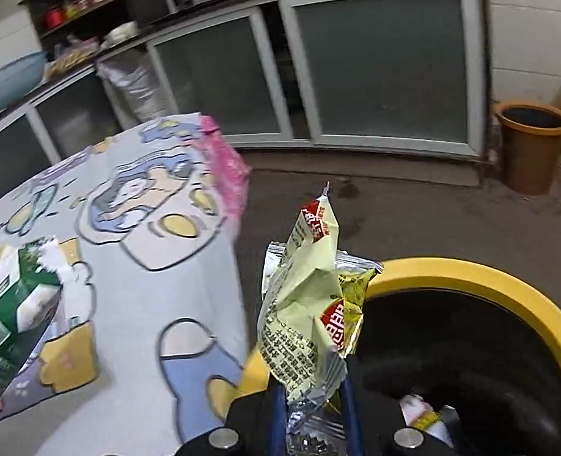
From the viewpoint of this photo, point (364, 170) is one hundred thirty-nine centimetres away.
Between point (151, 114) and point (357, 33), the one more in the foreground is point (357, 33).
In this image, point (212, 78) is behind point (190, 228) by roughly one hundred five centimetres.
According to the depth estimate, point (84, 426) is twenty-one centimetres from the camera.
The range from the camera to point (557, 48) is one hundred eleven centimetres.
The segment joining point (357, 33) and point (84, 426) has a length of one hundred eighteen centimetres.
